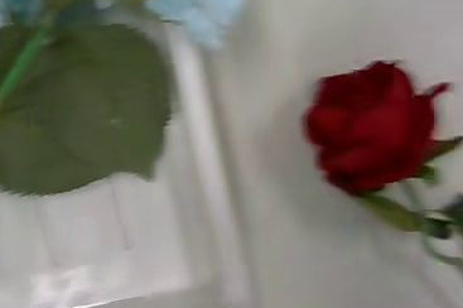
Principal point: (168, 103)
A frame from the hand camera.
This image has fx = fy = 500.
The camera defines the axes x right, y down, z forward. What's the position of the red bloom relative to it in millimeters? (114, 13, 277)
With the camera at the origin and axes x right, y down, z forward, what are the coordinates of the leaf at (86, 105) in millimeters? (-52, 1, 311)
